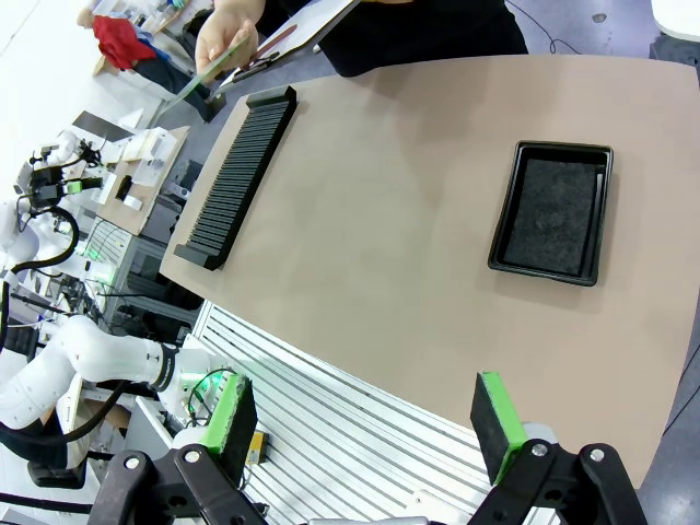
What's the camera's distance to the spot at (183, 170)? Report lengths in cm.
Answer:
Approx. 229.7 cm
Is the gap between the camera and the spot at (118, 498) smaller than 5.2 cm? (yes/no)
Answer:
No
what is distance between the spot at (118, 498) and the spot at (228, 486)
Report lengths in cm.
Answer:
Approx. 2.9 cm
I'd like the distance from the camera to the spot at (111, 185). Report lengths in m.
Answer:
Approx. 2.308 m
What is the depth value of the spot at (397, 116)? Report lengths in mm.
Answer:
Approx. 695 mm
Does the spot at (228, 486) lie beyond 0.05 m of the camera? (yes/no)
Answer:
Yes
